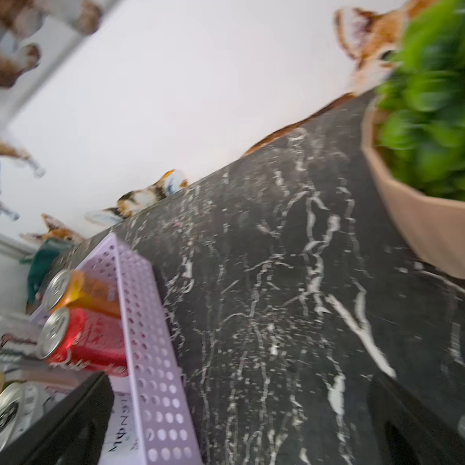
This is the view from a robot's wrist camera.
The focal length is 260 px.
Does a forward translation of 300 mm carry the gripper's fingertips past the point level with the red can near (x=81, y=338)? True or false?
True.
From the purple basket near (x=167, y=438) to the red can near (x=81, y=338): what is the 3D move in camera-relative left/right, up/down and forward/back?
Left by 112 mm; up by 67 mm; forward by 54 mm.
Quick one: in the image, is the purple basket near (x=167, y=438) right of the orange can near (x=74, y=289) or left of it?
Right.
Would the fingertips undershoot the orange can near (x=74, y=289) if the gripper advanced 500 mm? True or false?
False.
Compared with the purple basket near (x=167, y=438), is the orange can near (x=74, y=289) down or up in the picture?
Up.
